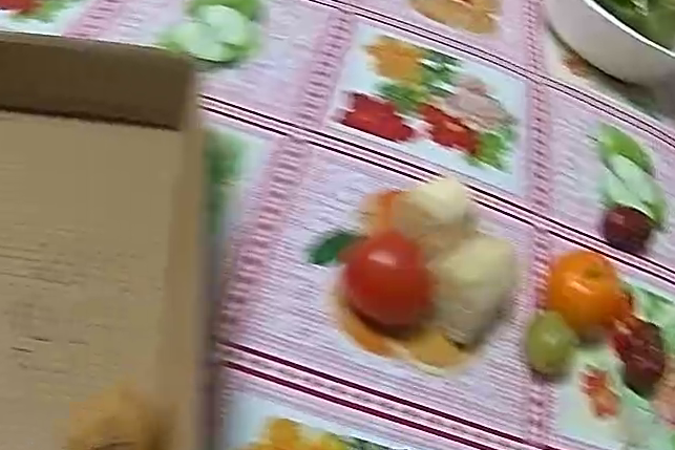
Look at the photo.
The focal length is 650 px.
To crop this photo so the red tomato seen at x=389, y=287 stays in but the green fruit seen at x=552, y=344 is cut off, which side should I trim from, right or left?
Right
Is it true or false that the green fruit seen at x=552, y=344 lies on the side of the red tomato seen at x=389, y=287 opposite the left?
True
